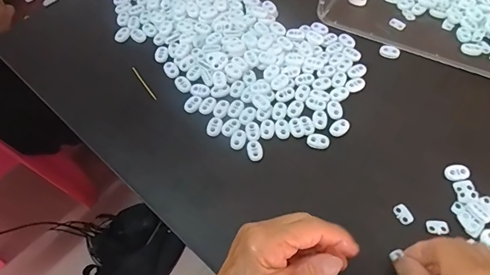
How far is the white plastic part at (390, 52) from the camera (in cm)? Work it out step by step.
Opposite edges: (379, 49), (399, 55)
True span ≈ 2.5 cm
Span in the image = √((399 - 379)² + (55 - 49)²) = 21 px
Focal length ≈ 380 px
Depth = focal length × true span / span in the image = 380 × 2.5 / 21 = 45.2 cm
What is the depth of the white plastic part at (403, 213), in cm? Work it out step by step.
Opposite edges: (396, 205), (410, 223)
True span ≈ 2.2 cm
Span in the image = √((410 - 396)² + (223 - 205)²) = 23 px
Depth = focal length × true span / span in the image = 380 × 2.2 / 23 = 36.3 cm
